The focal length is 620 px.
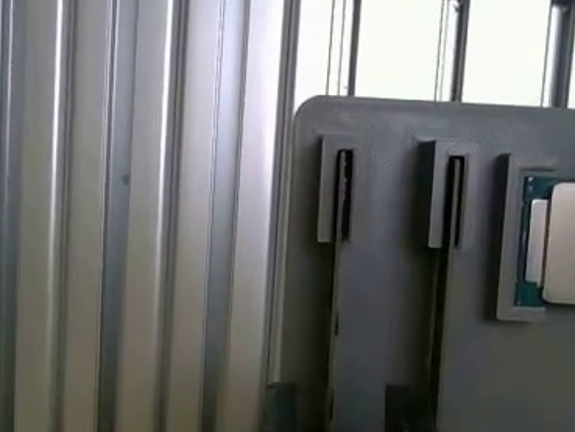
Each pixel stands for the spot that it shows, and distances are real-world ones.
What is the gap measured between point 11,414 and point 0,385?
0.46 inches

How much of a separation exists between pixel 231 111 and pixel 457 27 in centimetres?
8.9

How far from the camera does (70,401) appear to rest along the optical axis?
0.761 ft

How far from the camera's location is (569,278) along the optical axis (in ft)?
0.681

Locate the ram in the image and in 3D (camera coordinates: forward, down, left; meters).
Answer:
(332, 362), at (0.217, 0.052, -0.016)

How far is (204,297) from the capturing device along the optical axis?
23.0 centimetres

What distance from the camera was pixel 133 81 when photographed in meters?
0.229

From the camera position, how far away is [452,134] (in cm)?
21.8

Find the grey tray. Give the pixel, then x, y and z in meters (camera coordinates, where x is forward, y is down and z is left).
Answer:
[572,392], at (0.224, 0.065, -0.106)

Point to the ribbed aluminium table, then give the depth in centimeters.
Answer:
(28, 234), 22.9 centimeters

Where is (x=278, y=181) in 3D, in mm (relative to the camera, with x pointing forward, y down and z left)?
(228, -13, 3)

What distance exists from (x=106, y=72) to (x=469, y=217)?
0.139 meters

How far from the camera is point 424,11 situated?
22.4 cm

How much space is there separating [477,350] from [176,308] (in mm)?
112

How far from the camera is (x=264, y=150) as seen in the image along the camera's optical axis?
8.96 inches

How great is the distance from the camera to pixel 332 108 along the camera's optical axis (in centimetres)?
21.9

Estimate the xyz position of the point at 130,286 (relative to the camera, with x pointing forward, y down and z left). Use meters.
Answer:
(0.230, 0.026, 0.059)
